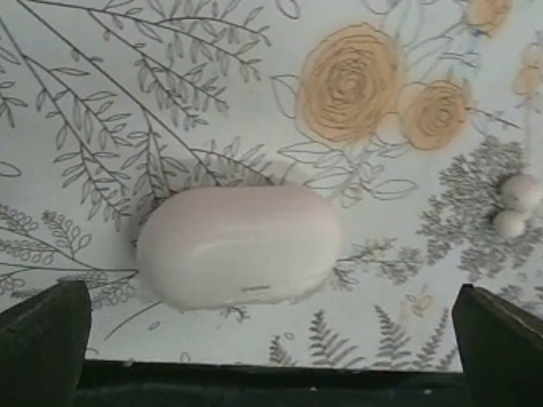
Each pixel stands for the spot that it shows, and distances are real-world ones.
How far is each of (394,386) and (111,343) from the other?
6.03 inches

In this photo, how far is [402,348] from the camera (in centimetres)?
28.5

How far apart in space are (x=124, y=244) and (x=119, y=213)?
11mm

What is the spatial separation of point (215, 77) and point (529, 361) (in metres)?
0.115

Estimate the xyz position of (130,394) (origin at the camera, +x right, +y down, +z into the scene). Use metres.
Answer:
(-0.052, 0.070, 0.229)

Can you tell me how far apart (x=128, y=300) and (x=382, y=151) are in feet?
0.331

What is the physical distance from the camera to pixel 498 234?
0.874 feet

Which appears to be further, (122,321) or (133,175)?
(122,321)

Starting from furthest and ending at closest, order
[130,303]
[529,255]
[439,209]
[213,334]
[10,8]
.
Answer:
[529,255]
[439,209]
[213,334]
[130,303]
[10,8]

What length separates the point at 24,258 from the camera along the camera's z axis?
18.1cm

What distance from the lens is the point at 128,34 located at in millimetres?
165

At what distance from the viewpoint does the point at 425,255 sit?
26.0 cm

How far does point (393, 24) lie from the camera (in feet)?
0.657

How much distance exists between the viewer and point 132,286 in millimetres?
202

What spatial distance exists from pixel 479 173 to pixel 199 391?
14.1 cm

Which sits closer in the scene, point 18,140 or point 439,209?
point 18,140

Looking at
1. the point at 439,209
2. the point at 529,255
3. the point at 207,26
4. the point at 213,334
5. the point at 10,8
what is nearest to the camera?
the point at 10,8

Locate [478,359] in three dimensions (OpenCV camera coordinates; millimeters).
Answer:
(46, 35, 139)

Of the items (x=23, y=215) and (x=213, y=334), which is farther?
(x=213, y=334)

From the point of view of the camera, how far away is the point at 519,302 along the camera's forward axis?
311 millimetres

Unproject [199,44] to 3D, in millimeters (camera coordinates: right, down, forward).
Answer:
(-20, -44, 175)

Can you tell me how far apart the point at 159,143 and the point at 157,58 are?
0.025 m

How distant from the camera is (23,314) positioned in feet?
0.397
